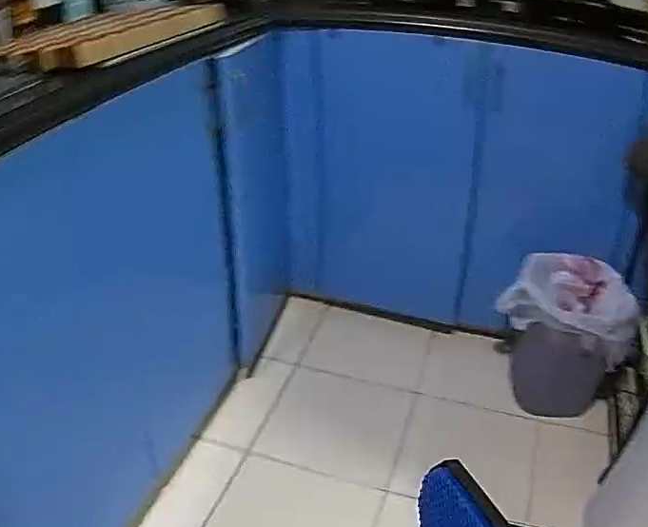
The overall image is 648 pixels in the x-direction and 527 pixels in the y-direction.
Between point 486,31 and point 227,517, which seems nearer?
point 227,517

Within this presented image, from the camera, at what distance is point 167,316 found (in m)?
0.971

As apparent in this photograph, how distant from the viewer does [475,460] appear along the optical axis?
3.863 ft

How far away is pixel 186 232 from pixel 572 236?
892 mm

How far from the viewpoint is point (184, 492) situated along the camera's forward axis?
3.508 feet

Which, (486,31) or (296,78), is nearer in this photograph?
(486,31)

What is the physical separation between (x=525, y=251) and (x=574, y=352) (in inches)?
11.46

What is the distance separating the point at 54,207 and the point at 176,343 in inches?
16.96

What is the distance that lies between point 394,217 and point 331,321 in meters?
0.340

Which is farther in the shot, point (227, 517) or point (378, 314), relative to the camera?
point (378, 314)

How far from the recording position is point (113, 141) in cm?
74.5

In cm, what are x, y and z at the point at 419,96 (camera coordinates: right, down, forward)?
(22.2, -36.5, 125.9)

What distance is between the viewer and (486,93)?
3.973 ft

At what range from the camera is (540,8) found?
50.98 inches

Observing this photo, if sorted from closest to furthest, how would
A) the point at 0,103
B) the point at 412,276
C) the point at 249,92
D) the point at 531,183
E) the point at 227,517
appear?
the point at 0,103, the point at 227,517, the point at 249,92, the point at 531,183, the point at 412,276

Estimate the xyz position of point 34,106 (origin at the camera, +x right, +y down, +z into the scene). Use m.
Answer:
(-0.317, -0.186, 0.591)

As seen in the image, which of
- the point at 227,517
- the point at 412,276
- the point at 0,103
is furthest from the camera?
the point at 412,276

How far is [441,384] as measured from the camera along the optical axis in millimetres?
1377

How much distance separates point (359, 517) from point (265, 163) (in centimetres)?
76.2

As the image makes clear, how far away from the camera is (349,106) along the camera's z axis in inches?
52.02

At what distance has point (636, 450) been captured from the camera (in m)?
0.901

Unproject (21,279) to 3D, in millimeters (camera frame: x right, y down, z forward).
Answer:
(-339, 14, 602)

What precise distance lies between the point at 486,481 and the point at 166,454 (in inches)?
25.77
